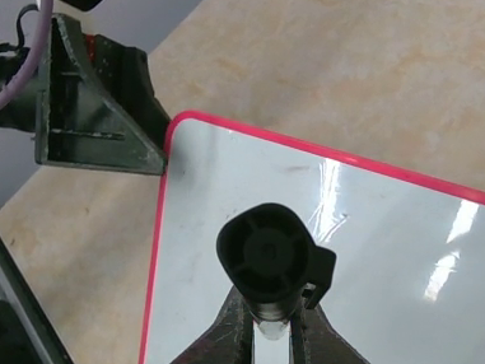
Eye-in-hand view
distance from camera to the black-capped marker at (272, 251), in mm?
Around 82 mm.
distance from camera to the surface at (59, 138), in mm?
Around 350 mm.
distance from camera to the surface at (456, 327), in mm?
Around 241 mm.
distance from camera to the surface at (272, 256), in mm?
Around 82 mm.
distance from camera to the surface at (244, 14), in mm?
Around 719 mm.
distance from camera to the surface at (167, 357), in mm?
Around 401 mm.
